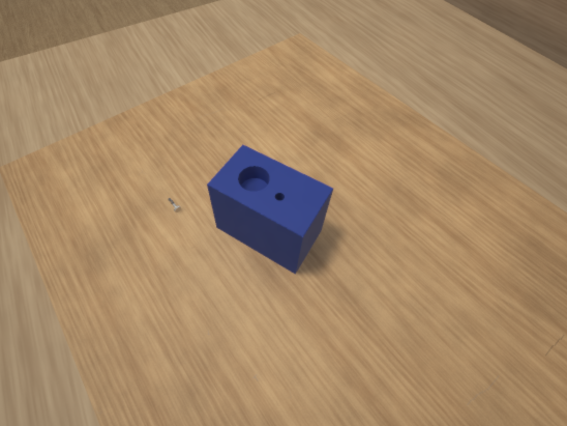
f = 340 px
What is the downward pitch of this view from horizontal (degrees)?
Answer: About 59°
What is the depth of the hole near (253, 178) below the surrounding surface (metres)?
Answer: About 0.016 meters
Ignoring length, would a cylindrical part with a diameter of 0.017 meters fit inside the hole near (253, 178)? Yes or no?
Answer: Yes
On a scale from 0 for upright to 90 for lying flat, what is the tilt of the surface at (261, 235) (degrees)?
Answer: About 0°
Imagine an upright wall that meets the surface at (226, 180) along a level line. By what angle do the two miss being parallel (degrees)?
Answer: About 90°
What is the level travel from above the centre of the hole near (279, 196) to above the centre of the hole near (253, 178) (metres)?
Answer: About 0.026 meters
